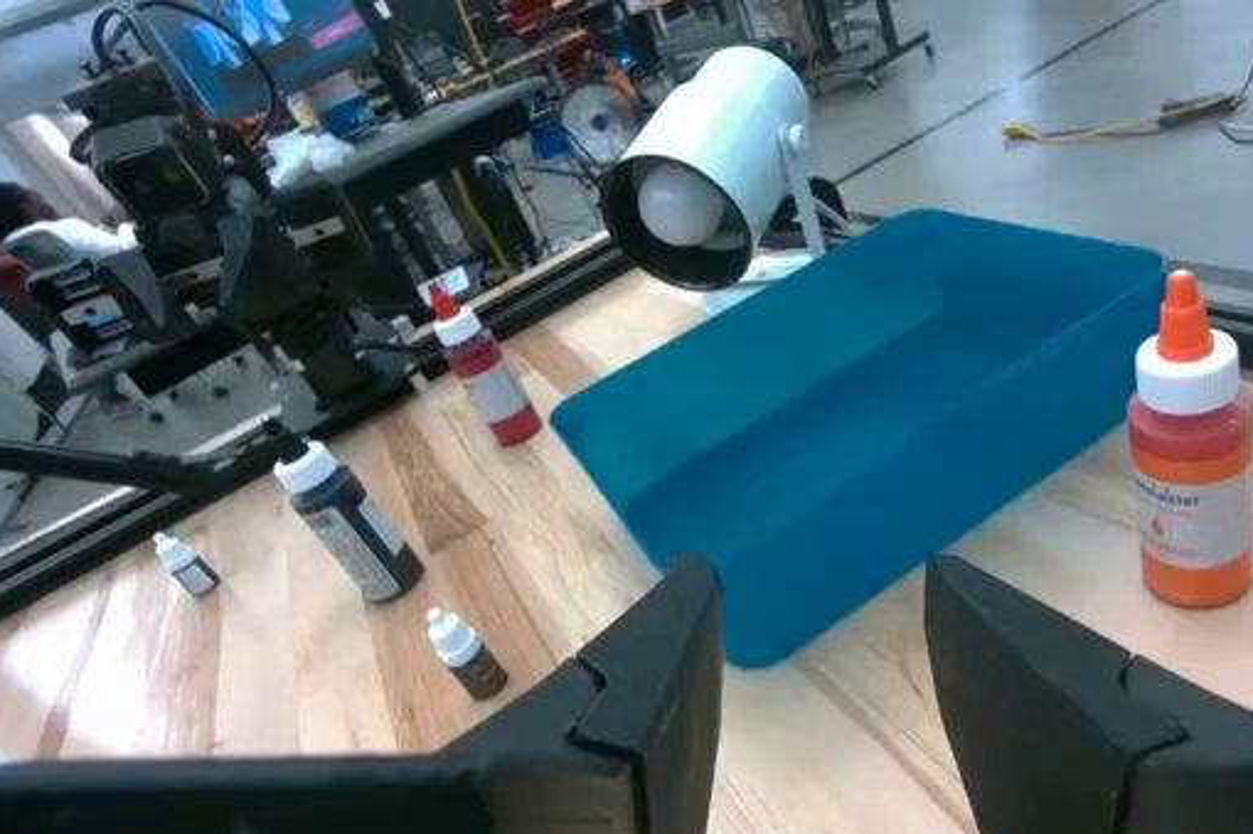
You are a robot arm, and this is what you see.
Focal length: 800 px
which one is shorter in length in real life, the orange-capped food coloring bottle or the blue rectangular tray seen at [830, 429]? the orange-capped food coloring bottle
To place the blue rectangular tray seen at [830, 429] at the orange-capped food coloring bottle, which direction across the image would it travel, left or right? right
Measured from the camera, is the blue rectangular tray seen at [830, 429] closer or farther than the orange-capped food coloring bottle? farther
